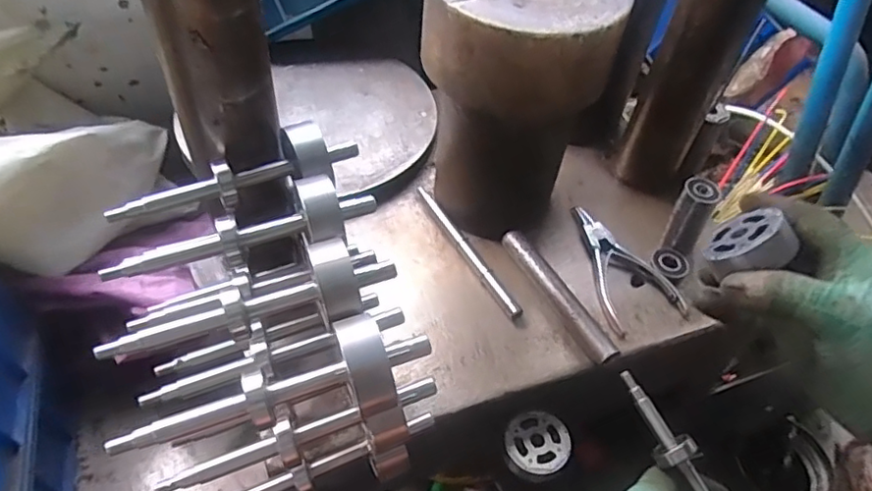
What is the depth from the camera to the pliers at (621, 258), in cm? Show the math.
Edge pixels: (581, 207), (622, 338)
Actual size across the line of sight ≈ 12.5 cm
Apparent size = √((622 − 581)² + (338 − 207)²) = 137 px
Focal length ≈ 590 px
Depth = focal length × actual size / apparent size = 590 × 12.5 / 137 = 53.8 cm
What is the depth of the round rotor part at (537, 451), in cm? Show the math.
Edge pixels: (537, 410), (537, 482)
Actual size across the line of sight ≈ 5.8 cm
Apparent size = 482 − 410 = 72 px
Depth = focal length × actual size / apparent size = 590 × 5.8 / 72 = 47.5 cm
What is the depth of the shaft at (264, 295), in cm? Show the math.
Edge pixels: (128, 326), (396, 273)
Actual size across the line of sight ≈ 14.9 cm
Apparent size = √((396 − 128)² + (326 − 273)²) = 273 px
Depth = focal length × actual size / apparent size = 590 × 14.9 / 273 = 32.2 cm
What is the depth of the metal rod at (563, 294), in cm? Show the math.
Edge pixels: (507, 233), (609, 360)
Actual size across the line of sight ≈ 13.9 cm
Apparent size = √((609 − 507)² + (360 − 233)²) = 163 px
Depth = focal length × actual size / apparent size = 590 × 13.9 / 163 = 50.3 cm
